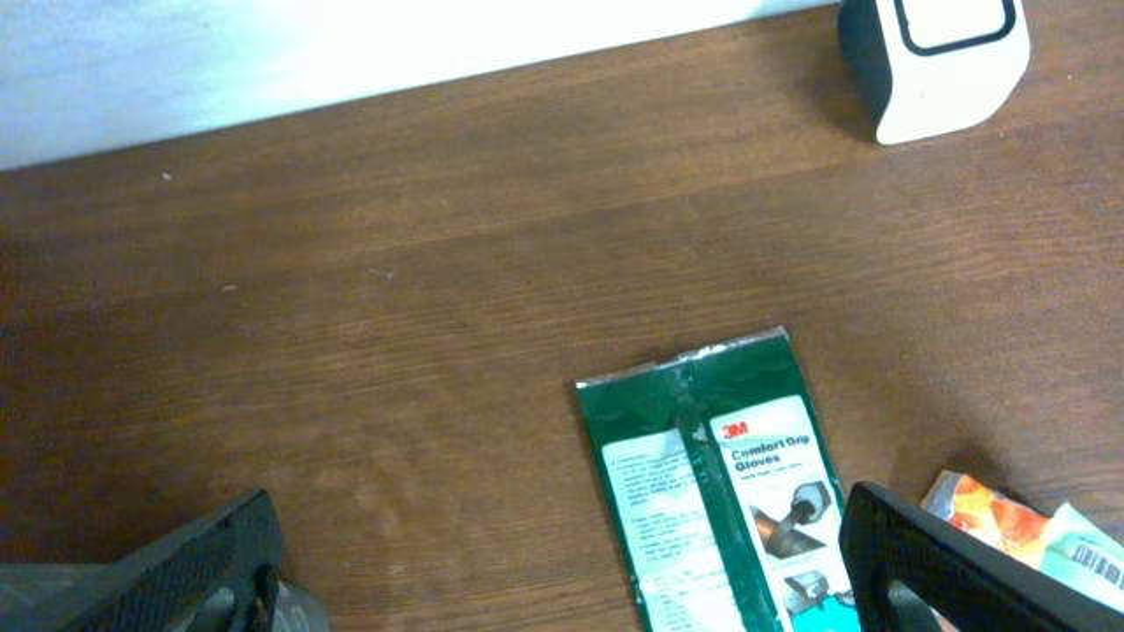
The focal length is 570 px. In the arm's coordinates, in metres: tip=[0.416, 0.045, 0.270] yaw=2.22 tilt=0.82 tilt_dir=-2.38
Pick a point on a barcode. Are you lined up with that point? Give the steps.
Barcode: at (1086, 555)
Spot straight below the gripper: (609, 525)
Offset right in the picture ~ 0.256 m
Offset up in the picture ~ -0.012 m
Picture right, in the arm's axes = (cos(yaw), sin(yaw)) = (cos(2.22), sin(2.22)) = (-0.605, 0.797)
Picture up, in the arm's axes = (-sin(yaw), cos(yaw)) = (-0.797, -0.605)
Move = offset right * picture right + offset up * picture up = 0.256 * (-0.605, 0.797) + (-0.012) * (-0.797, -0.605) = (-0.145, 0.211) m
Goal = tip + move = (0.416, 0.045) + (-0.145, 0.211) = (0.271, 0.256) m
Distance to move = sqrt((-0.145)**2 + 0.211**2) = 0.256 m
Lined up (within 0.02 m)? 0.256 >= 0.02, so no
